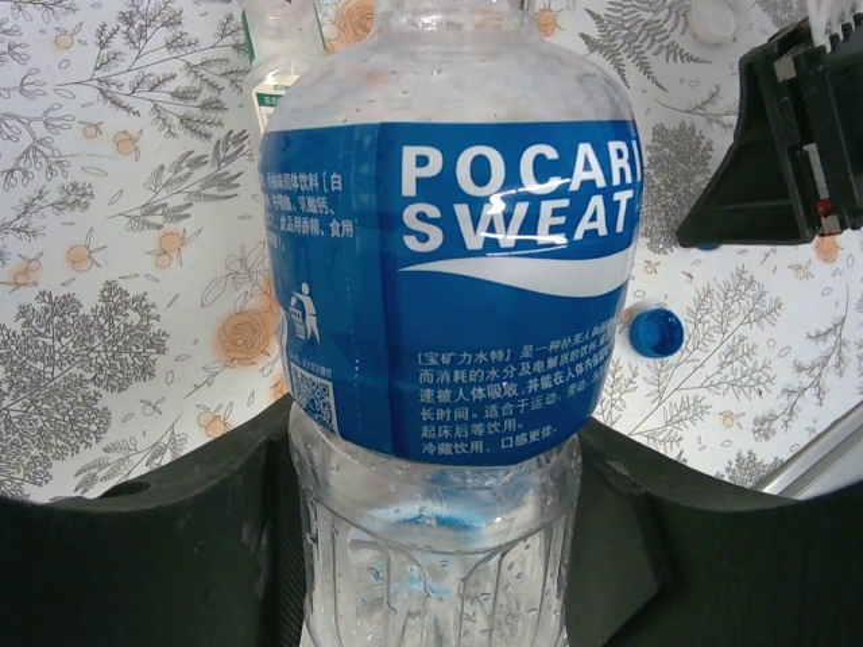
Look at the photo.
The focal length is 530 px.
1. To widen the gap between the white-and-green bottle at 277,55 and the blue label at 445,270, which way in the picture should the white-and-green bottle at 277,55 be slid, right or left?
left
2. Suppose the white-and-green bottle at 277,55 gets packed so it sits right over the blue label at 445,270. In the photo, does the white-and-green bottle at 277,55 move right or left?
right
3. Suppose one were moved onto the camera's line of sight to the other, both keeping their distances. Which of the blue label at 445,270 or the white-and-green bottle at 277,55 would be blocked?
the white-and-green bottle
